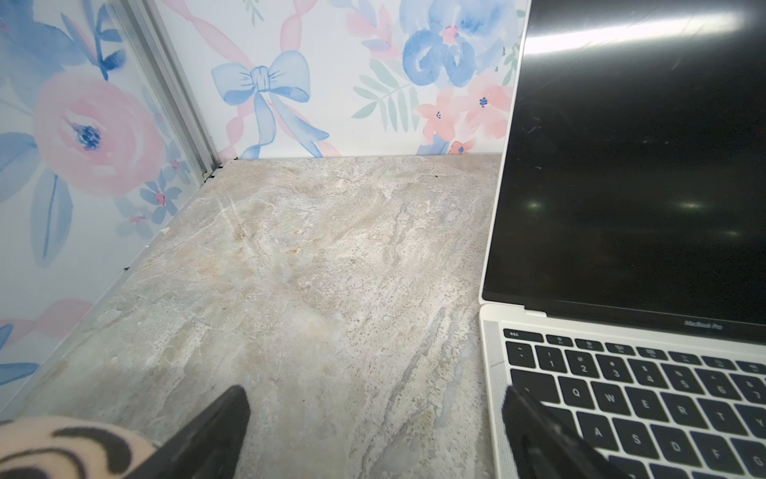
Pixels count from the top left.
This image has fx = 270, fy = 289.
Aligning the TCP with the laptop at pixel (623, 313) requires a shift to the right.
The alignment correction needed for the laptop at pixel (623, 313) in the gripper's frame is 17.7cm right and 4.1cm down.
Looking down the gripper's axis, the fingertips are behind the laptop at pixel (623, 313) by 8.8cm.
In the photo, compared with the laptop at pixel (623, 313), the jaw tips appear lower.
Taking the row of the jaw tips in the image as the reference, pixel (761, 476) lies below it.
